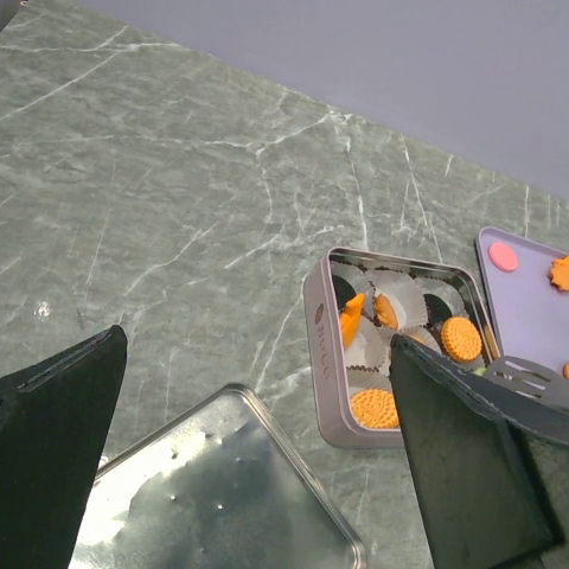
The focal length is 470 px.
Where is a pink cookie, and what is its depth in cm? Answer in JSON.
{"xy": [504, 257], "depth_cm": 62.7}
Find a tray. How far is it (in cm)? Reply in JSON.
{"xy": [217, 492], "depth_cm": 35.9}
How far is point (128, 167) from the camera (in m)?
0.491
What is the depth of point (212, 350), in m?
0.419
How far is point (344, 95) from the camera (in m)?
0.673
